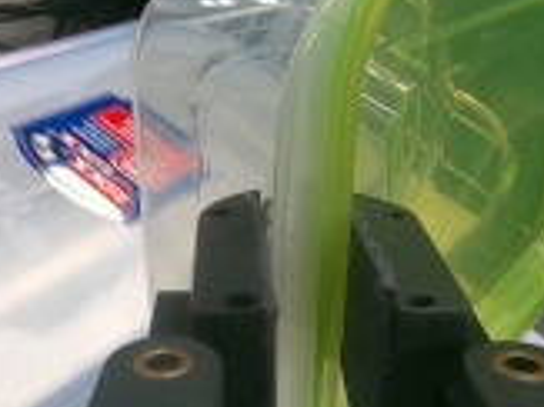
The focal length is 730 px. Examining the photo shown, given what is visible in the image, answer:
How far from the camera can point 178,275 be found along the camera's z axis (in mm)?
164

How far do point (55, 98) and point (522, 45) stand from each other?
14.7cm

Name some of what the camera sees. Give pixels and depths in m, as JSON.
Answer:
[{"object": "green-lidded container", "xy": [478, 108], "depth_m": 0.193}]

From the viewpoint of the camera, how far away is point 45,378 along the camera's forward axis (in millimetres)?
164

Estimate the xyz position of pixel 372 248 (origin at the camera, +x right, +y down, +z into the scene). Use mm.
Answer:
(13, 6, 96)

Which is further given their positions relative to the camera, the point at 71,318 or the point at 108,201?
the point at 108,201

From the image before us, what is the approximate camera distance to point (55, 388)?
0.163m

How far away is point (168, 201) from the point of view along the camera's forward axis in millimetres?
171

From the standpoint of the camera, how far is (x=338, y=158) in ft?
0.324

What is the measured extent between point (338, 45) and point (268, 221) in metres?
0.027

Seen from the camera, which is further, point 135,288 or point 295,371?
point 135,288

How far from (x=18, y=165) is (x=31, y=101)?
33mm

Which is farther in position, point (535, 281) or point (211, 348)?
point (535, 281)

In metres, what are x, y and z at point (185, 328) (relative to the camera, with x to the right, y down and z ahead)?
(-0.011, 0.015, 0.086)

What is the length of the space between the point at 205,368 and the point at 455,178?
139 millimetres

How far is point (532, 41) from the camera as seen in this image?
192 millimetres

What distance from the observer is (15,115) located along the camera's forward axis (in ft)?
0.759

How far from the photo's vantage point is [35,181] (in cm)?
21.2
